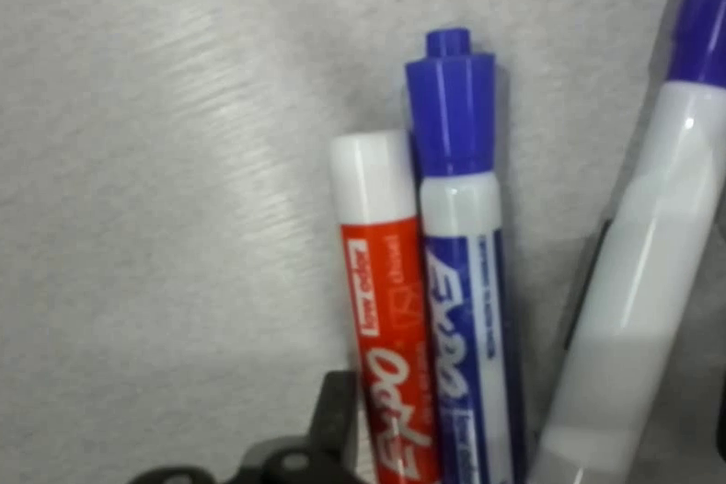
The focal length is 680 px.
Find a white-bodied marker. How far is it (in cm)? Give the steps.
Pixel: (646, 251)
Opposite edges: (607, 228), (701, 260)
Size in pixels = √((701 - 607)² + (260 - 228)²) = 99 px
True size ≈ 2.0 cm
Depth = focal length × true size / size in pixels = 680 × 2.0 / 99 = 13.7 cm
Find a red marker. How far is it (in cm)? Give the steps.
Pixel: (387, 341)
Opposite edges: (353, 326), (426, 317)
Size in pixels = √((426 - 353)² + (326 - 317)²) = 74 px
True size ≈ 1.6 cm
Depth = focal length × true size / size in pixels = 680 × 1.6 / 74 = 14.7 cm
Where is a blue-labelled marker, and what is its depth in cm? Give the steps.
Pixel: (465, 341)
Opposite edges: (427, 293), (504, 287)
Size in pixels = √((504 - 427)² + (293 - 287)²) = 77 px
True size ≈ 1.7 cm
Depth = focal length × true size / size in pixels = 680 × 1.7 / 77 = 15.0 cm
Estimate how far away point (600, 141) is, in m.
0.147
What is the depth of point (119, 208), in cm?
16.7
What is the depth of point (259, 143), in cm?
15.7
